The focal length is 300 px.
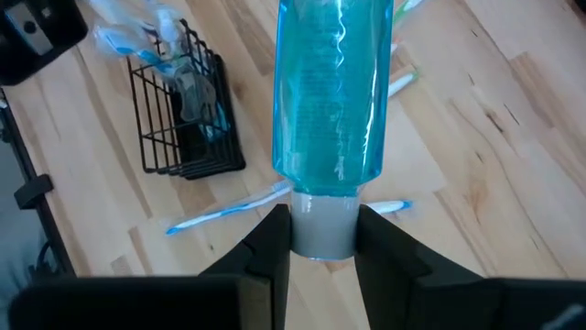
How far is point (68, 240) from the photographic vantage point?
0.420m

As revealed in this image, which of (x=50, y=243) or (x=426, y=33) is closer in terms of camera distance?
(x=426, y=33)

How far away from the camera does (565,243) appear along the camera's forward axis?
0.321m

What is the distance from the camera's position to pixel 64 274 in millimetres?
413

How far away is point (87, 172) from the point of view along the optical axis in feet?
1.392

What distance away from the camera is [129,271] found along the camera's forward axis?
1.314ft

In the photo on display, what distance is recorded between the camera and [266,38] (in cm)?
39.9

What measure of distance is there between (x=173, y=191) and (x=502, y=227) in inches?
15.91

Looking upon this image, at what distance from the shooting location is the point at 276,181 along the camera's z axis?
0.379m

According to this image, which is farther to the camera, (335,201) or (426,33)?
(426,33)

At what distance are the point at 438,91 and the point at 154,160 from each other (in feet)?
1.245

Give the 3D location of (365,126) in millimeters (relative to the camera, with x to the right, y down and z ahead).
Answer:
(21, -12, 88)

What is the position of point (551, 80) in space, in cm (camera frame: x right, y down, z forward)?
(29.6, -9.8, 33.8)

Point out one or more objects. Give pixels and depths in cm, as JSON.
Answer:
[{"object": "blue toothpaste tube", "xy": [334, 87], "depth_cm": 8.7}]

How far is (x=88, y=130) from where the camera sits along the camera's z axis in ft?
1.412

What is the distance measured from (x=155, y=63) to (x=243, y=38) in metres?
0.139

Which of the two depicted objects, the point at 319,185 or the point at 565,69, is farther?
the point at 565,69

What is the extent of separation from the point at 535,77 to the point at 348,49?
1.225ft
